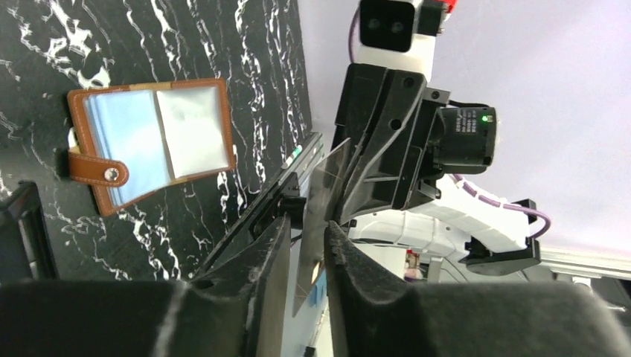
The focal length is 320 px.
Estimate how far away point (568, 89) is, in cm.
60.3
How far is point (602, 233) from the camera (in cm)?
72.5
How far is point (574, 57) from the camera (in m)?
0.57
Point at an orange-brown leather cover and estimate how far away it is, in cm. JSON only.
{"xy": [88, 165], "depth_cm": 24.1}
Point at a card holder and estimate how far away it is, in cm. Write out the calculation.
Location: (154, 126)
Endpoints: (144, 84), (155, 191)
Span in the image = sqrt((155 - 144)**2 + (191 - 84)**2) = 108 px
True span ~ 10.3 cm
Distance from the camera = focal length * true span / span in the image = 320 * 10.3 / 108 = 30.5 cm
